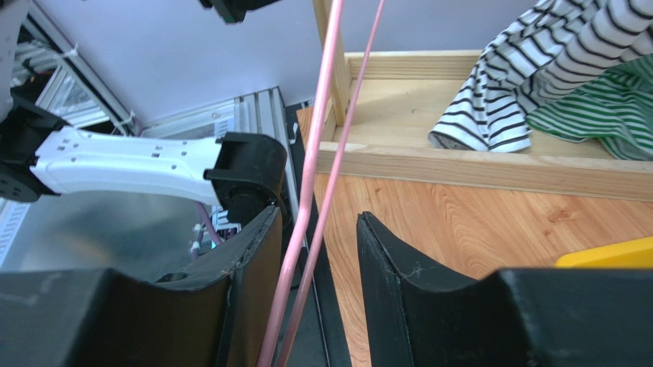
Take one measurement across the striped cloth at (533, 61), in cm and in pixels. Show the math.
Actual size ~ 11.1 cm
Endpoints: (508, 27), (561, 97)
Size in the image = sqrt((561 - 508)**2 + (97 - 27)**2) = 88 px
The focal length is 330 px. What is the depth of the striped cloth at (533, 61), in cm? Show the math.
Depth = focal length * actual size / size in the image = 330 * 11.1 / 88 = 41.6 cm
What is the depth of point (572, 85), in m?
0.381
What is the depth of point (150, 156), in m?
0.341
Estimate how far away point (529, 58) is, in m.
0.409
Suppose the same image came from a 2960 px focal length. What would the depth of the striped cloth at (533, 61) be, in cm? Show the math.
Depth = focal length * actual size / size in the image = 2960 * 11.1 / 88 = 373.4 cm
